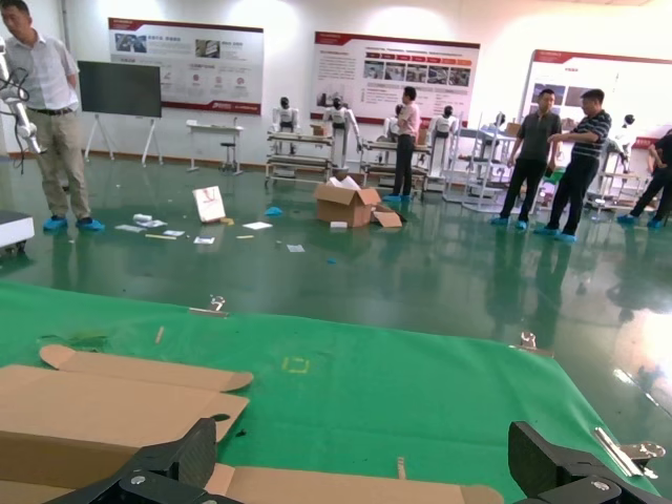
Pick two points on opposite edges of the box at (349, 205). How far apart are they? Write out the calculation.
Real size ≈ 58.4 cm
Edge pixels: (317, 203), (371, 208)
Size in the image = sqrt((371 - 317)^2 + (208 - 203)^2) = 54 px
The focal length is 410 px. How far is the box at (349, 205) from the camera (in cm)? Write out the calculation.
Depth = focal length * real size / size in the image = 410 * 58.4 / 54 = 443.4 cm
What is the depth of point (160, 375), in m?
0.575
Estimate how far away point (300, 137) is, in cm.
607.5
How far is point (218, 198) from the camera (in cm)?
418.6
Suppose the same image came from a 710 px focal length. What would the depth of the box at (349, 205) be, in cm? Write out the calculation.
Depth = focal length * real size / size in the image = 710 * 58.4 / 54 = 767.9 cm
